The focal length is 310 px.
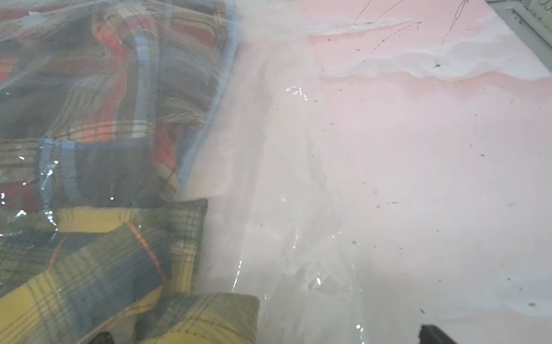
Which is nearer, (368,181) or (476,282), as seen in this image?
(476,282)

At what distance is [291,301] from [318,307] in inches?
0.56

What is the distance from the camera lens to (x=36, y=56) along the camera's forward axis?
0.205 meters

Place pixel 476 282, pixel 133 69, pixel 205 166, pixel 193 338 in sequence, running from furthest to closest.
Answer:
1. pixel 205 166
2. pixel 133 69
3. pixel 476 282
4. pixel 193 338

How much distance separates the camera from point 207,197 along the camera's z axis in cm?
19.9

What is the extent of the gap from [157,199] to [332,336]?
112 mm

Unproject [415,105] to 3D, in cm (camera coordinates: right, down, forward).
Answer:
(10.4, -4.7, 24.0)

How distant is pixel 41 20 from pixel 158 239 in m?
0.221

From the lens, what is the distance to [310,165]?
0.211 metres

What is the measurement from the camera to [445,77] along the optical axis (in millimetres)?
257

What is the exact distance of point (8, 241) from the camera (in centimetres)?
15.0

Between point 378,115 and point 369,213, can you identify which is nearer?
point 369,213

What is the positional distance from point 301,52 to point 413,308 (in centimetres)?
22.1

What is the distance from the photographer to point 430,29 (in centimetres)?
30.2

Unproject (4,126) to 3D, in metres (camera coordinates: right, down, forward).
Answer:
(-0.152, -0.024, 0.166)

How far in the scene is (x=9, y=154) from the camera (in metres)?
0.159

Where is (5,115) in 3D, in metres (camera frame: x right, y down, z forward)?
(-0.155, -0.030, 0.171)

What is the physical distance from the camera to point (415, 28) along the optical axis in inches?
12.02

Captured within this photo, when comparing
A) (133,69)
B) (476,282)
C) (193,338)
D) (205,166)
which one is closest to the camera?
(193,338)

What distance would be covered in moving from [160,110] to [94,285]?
10.0 cm

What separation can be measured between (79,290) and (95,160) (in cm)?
6.2

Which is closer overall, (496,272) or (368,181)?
(496,272)

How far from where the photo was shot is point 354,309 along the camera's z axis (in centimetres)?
15.7
